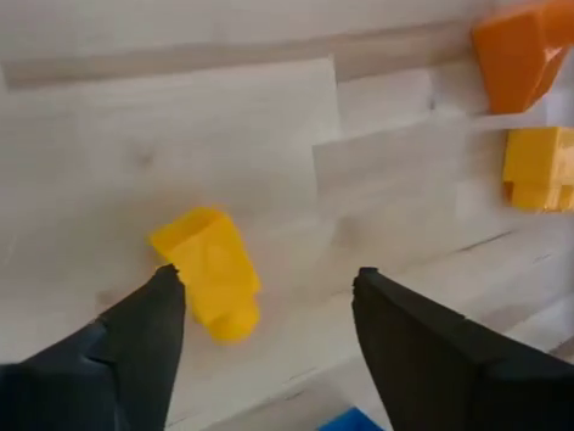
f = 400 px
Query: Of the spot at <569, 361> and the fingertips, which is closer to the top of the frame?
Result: the fingertips
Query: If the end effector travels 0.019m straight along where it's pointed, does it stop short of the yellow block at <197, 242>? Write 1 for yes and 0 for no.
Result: 1
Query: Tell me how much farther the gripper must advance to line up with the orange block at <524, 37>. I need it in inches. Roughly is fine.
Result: 6in
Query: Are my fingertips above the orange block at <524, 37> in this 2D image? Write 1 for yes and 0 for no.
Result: 0
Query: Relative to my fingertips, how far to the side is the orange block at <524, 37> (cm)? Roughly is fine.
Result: 16cm to the right
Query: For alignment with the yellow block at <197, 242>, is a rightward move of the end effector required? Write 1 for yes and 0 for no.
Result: 0
